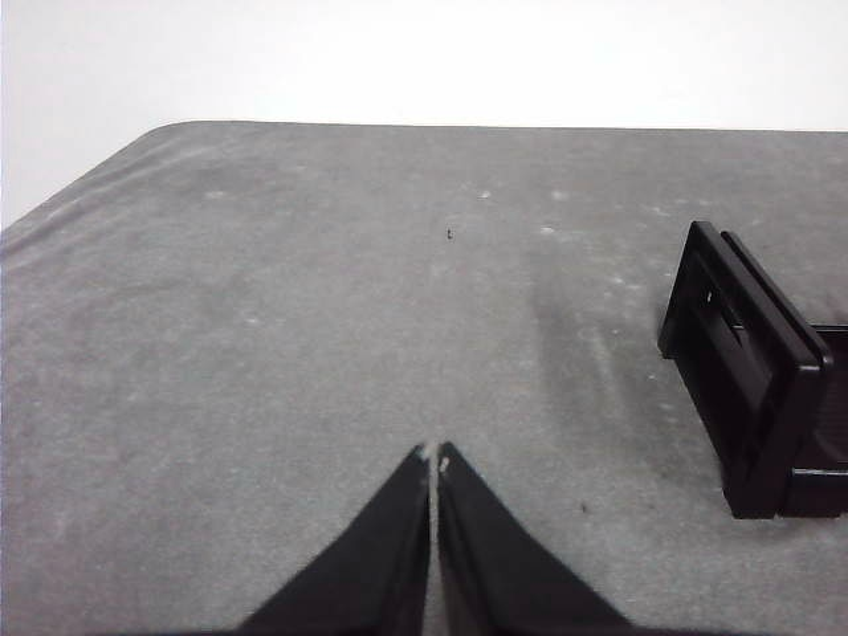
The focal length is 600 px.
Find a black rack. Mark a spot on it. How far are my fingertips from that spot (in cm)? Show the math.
Where the fingertips would meet: at (438, 463), depth ≈ 12.3 cm
Black rack: at (763, 374), depth ≈ 24.3 cm
Forward = object depth - fingertip depth = 24.3 - 12.3 = 12.0 cm
Right of the fingertips ≈ 13.2 cm
Down from the fingertips ≈ -0.7 cm
Distance = sqrt(forward^2 + right^2 + down^2) = sqrt(12.0^2 + 13.2^2 + (-0.7)^2) = 17.9 cm
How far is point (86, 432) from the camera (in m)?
0.293
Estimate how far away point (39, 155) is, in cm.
72.8
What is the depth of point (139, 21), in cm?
64.7
